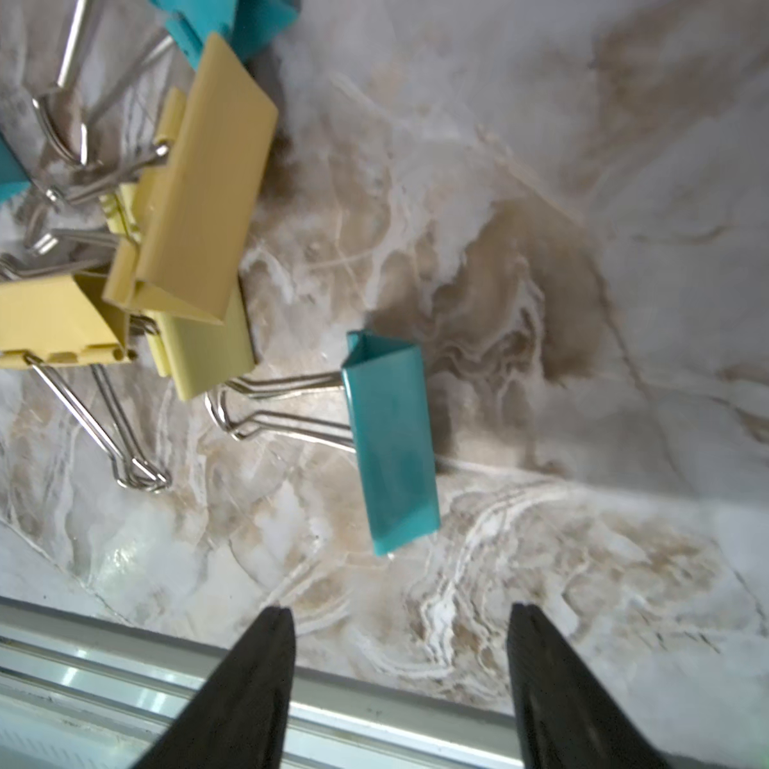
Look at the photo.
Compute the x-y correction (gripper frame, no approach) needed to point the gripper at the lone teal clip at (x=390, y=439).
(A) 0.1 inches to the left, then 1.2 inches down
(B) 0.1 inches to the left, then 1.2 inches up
(B)
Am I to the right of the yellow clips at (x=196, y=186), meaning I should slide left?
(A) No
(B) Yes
(B)
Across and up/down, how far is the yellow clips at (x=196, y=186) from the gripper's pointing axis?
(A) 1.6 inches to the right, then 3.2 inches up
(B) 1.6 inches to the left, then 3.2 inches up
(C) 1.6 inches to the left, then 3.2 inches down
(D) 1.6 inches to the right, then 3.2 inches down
(B)
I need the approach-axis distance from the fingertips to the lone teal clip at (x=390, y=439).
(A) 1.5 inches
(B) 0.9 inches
(B)
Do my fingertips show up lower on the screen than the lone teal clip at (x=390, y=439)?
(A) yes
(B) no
(A)
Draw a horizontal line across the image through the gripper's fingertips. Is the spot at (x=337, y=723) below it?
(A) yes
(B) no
(A)
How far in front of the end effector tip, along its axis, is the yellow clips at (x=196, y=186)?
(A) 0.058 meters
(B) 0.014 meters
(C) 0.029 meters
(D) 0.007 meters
(C)
